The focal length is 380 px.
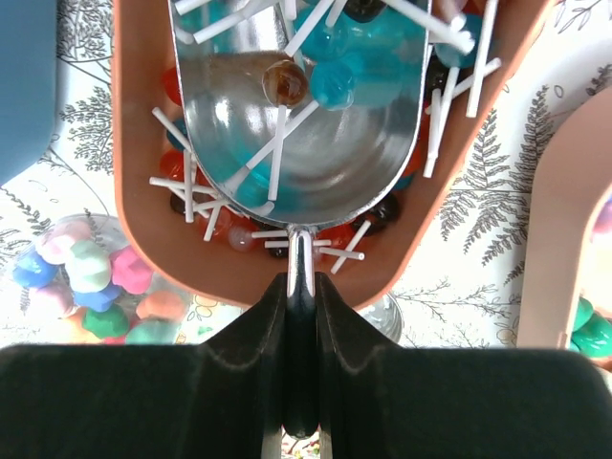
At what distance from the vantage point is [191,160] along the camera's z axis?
13.4 centimetres

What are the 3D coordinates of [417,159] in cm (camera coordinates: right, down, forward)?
(3.8, -2.6, 12.9)

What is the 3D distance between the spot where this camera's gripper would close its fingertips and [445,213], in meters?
0.072

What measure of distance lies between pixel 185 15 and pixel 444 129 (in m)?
0.082

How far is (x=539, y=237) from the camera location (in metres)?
0.145

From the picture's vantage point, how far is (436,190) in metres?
0.119

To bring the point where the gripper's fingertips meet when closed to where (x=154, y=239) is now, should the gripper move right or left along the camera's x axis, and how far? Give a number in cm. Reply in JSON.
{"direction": "left", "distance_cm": 5.6}

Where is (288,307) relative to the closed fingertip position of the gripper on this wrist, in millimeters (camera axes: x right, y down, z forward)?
(-4, 3, -37)

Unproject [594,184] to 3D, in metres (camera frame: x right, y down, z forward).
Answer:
(0.084, -0.015, 0.109)

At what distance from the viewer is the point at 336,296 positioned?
4.58 inches

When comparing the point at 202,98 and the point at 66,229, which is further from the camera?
the point at 66,229

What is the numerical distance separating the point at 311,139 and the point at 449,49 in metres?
0.046

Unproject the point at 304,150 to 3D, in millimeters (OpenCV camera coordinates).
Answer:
(-1, -26, 116)

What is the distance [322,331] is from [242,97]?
7.1 centimetres

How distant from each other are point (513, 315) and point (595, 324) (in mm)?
35

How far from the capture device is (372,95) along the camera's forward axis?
109 mm

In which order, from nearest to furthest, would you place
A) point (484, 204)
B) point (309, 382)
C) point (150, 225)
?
point (309, 382), point (150, 225), point (484, 204)

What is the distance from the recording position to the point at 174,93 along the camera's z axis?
123 mm

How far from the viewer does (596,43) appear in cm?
12.5

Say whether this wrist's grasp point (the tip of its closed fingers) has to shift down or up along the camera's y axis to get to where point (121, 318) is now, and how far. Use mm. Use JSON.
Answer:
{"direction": "down", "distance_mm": 26}

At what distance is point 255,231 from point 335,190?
5.1 cm

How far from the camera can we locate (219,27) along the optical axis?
101 millimetres

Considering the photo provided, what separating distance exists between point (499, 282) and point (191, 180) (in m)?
0.155

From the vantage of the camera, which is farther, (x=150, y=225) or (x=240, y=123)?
(x=150, y=225)

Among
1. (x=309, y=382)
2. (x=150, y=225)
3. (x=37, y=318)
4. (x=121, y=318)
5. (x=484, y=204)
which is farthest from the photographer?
(x=37, y=318)

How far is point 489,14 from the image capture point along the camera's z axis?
0.307 feet

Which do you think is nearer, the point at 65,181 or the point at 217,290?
the point at 217,290
